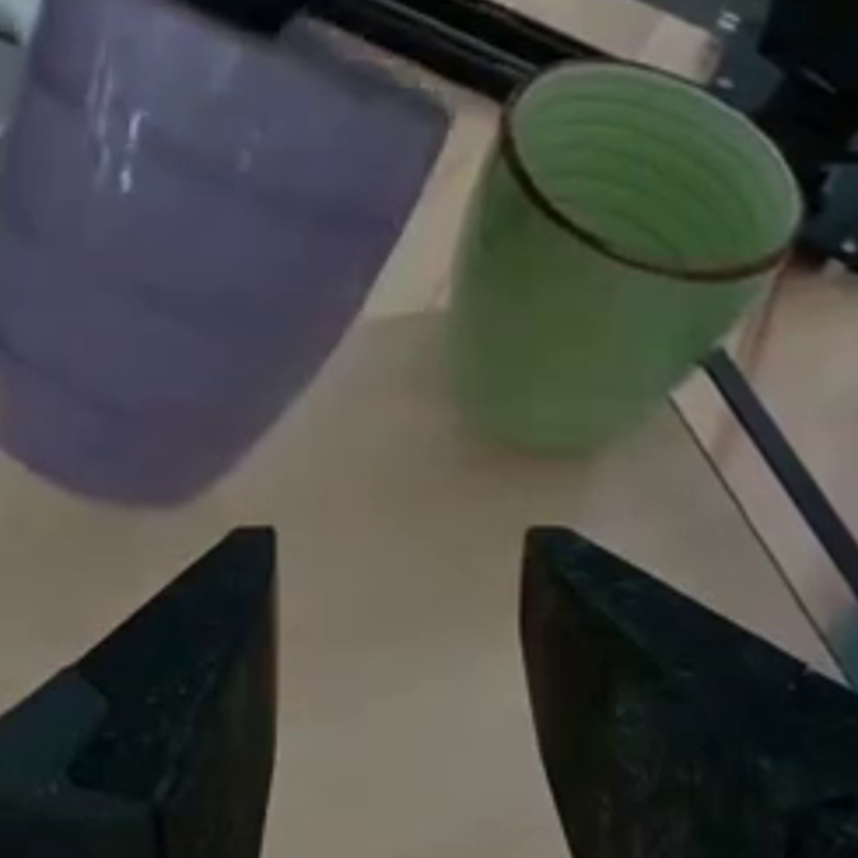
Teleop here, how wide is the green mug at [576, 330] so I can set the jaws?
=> Measured across, the green mug at [576, 330] comes to 0.079 meters.
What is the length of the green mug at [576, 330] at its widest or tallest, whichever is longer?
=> The estimate for the length of the green mug at [576, 330] is 0.117 meters.
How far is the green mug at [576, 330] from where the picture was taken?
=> In this image, the depth of the green mug at [576, 330] is roughly 0.311 meters.
